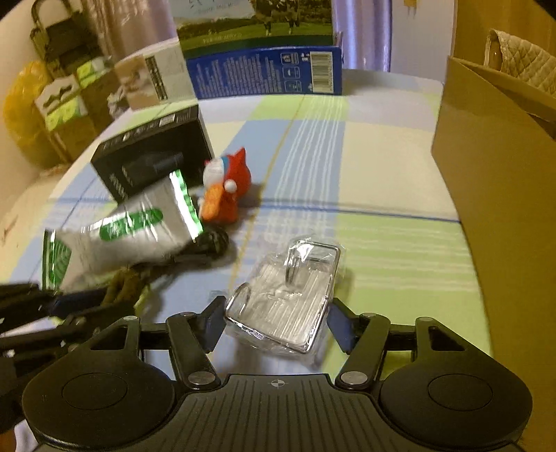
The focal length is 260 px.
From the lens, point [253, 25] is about 315 millimeters away.
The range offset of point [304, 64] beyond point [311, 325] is 236 millimeters.
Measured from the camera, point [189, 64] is 384 millimeters away.
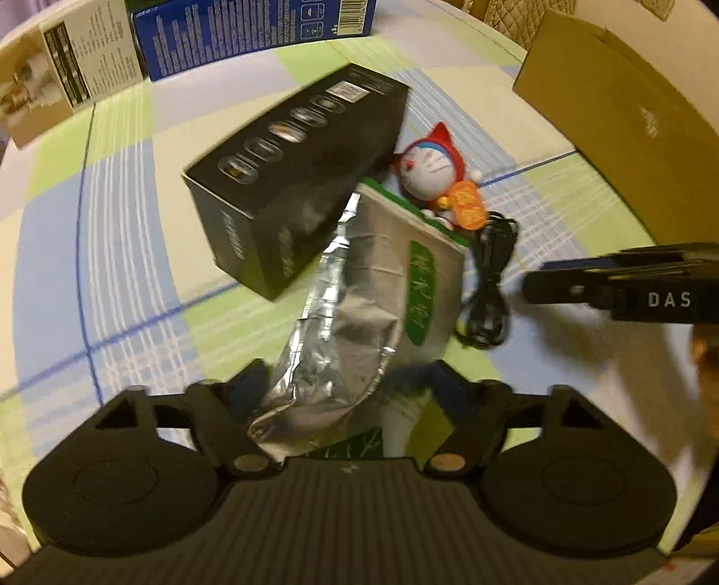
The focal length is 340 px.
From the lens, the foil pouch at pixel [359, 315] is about 142 millimeters away.
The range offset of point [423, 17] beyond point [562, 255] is 190 millimeters.
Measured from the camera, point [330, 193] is 165 millimeters away.
